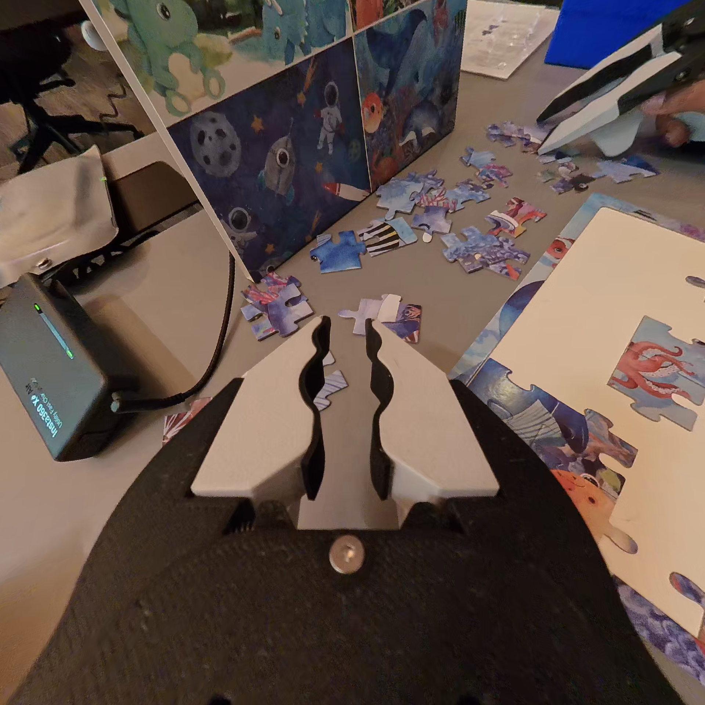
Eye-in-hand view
depth at the surface at [245, 42]:
16.2 cm
measured depth of the surface at [348, 345]:
21.4 cm
nearer to lens (the surface at [256, 285] / the surface at [123, 440]):
the surface at [123, 440]
